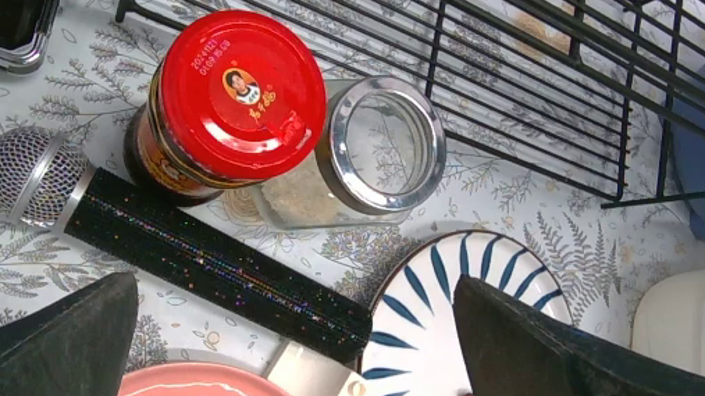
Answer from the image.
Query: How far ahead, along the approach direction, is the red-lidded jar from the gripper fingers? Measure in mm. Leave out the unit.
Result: 77
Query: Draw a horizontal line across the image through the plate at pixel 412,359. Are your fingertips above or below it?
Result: above
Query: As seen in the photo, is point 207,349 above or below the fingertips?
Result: below
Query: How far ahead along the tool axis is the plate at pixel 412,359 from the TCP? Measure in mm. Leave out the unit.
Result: 87
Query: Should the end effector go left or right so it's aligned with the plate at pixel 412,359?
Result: right
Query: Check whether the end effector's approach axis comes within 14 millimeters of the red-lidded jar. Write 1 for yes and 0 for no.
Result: 0
